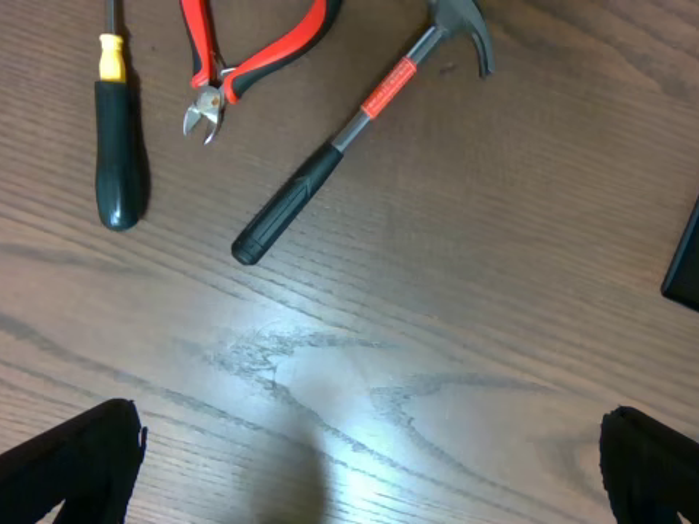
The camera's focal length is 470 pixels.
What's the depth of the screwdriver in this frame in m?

~0.244 meters

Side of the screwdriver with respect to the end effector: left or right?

Left

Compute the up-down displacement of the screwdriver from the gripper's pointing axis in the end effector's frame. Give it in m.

0.003 meters up

